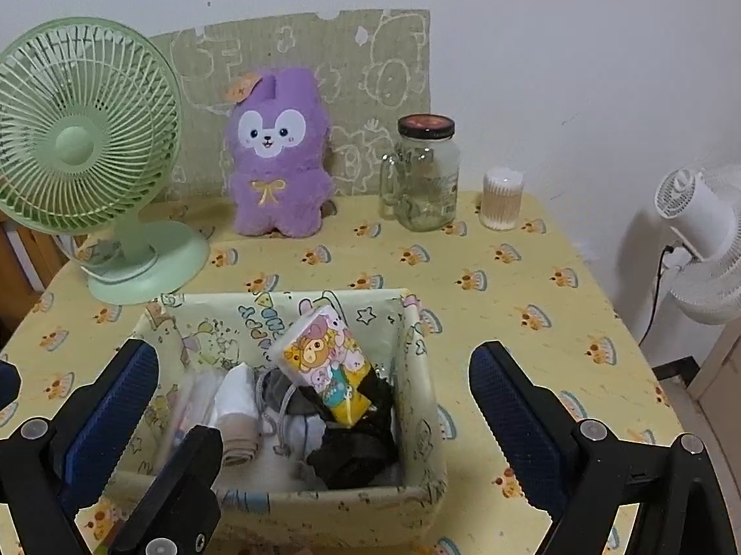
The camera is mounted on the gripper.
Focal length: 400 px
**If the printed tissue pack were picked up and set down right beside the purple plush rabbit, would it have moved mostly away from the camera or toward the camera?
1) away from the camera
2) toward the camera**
1)

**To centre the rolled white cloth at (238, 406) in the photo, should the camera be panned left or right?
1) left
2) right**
1)

